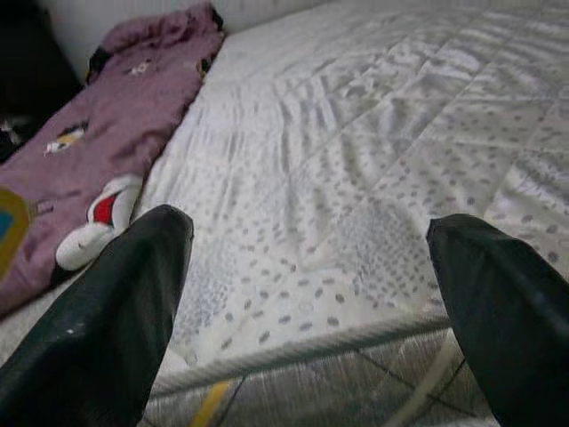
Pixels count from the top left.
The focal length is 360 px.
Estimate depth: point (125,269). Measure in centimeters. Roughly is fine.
7 centimeters.
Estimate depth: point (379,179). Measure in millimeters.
338 millimeters.
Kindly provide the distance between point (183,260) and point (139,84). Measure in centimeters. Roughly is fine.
94 centimeters.
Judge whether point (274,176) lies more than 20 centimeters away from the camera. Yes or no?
Yes.
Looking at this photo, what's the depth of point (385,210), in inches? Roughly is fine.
12 inches.
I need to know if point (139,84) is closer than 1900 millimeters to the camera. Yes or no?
Yes.
